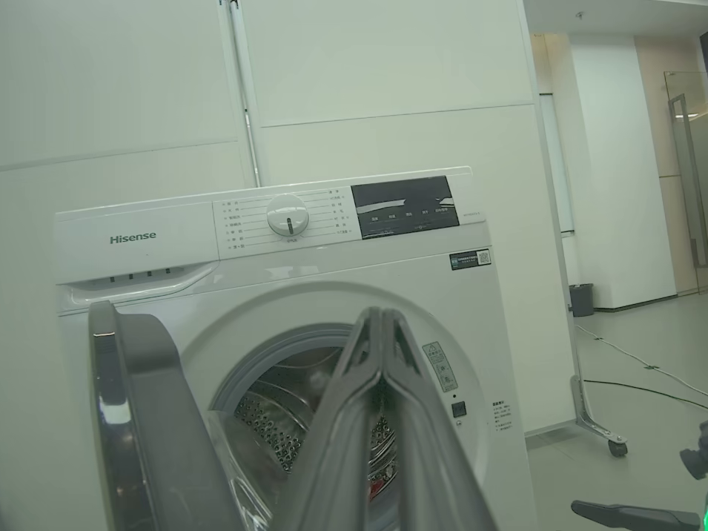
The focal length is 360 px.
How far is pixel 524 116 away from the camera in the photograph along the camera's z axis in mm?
982

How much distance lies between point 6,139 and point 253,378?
0.718 metres

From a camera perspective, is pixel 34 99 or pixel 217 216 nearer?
pixel 217 216

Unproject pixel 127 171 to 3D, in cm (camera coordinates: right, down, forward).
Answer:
(-45.3, -18.9, 75.2)

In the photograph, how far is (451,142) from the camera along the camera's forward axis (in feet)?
3.096

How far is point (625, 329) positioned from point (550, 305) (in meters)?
1.704

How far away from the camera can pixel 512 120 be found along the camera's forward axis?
0.975 m

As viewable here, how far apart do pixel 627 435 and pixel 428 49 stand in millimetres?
1352

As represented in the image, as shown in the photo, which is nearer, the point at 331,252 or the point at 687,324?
the point at 331,252

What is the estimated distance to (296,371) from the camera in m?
0.493

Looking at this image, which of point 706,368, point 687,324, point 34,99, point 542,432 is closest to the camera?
point 34,99

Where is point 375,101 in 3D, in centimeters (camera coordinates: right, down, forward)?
(5.6, -41.7, 90.1)

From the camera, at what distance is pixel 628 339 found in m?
2.056

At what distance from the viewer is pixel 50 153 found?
0.726 m

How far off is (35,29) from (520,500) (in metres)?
1.208

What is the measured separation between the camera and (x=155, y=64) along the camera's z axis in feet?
2.502

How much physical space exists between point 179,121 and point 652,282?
377.9cm

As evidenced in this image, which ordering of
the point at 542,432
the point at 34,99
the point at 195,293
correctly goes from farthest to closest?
the point at 542,432 → the point at 34,99 → the point at 195,293

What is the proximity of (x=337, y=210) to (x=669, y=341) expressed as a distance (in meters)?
2.382

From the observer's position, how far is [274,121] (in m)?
0.855

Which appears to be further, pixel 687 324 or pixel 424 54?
pixel 687 324

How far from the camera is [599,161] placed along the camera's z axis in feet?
9.549

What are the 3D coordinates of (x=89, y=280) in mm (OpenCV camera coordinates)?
(-296, 17, 423)
